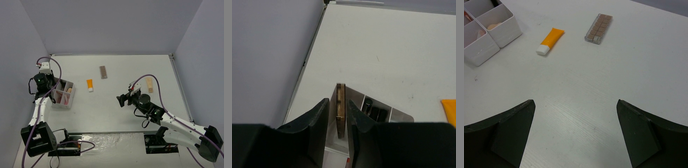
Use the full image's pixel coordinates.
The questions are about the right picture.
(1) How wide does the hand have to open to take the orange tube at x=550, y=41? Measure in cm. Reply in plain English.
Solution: For the orange tube at x=550, y=41, the width is 3.7 centimeters.
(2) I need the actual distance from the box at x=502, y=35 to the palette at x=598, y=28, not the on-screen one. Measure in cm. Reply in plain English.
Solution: Going straight from the box at x=502, y=35 to the palette at x=598, y=28 covers 30.2 centimeters.
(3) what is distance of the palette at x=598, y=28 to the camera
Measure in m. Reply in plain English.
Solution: Seen from the camera, the palette at x=598, y=28 lies at a depth of 0.442 meters.
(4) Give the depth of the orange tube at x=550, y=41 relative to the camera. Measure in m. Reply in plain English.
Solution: The camera is separated from the orange tube at x=550, y=41 by 0.421 meters.
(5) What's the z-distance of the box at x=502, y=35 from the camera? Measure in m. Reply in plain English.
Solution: Looking through the camera, the box at x=502, y=35 is about 0.420 meters away.
